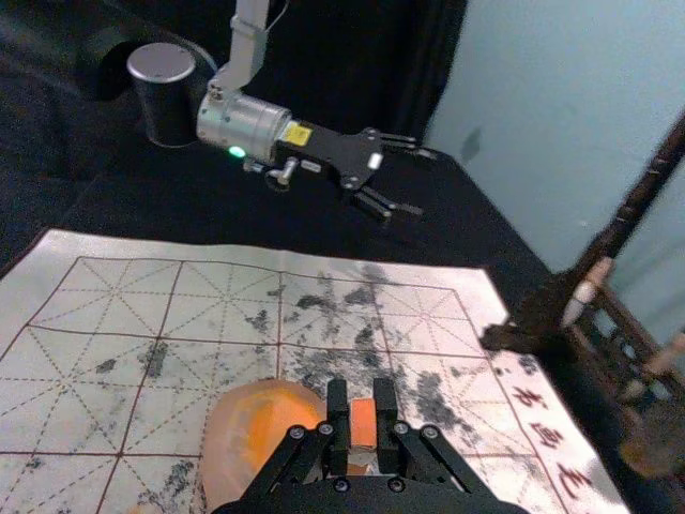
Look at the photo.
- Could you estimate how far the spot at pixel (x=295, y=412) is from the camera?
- 29.4cm.
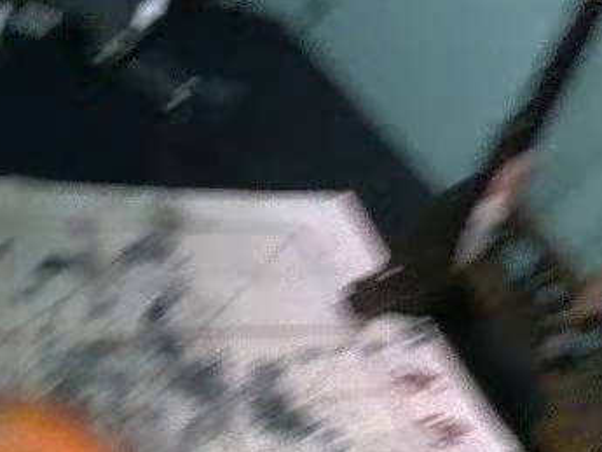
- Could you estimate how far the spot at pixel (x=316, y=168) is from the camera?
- 57.4cm.
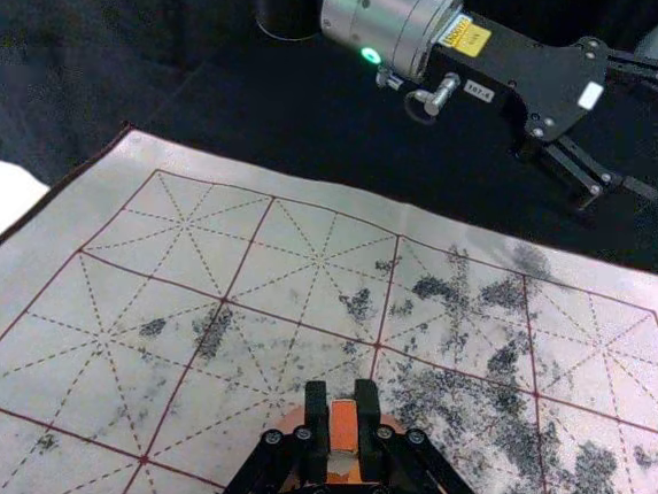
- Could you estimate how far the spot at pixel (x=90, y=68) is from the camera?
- 80.8cm.
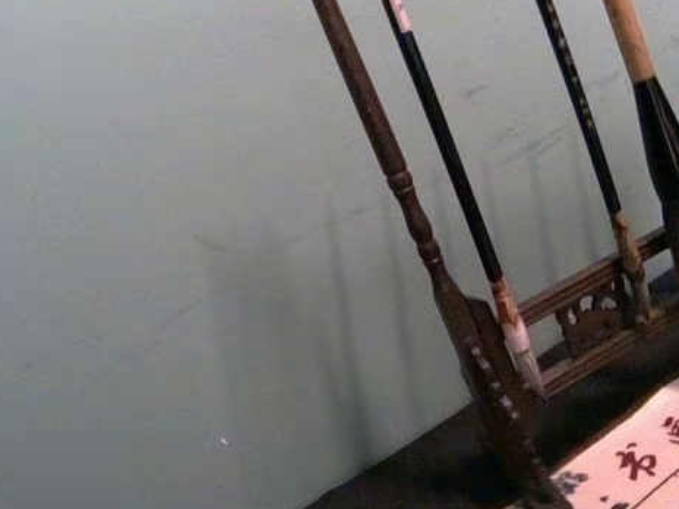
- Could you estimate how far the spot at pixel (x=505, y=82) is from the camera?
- 34.4cm.
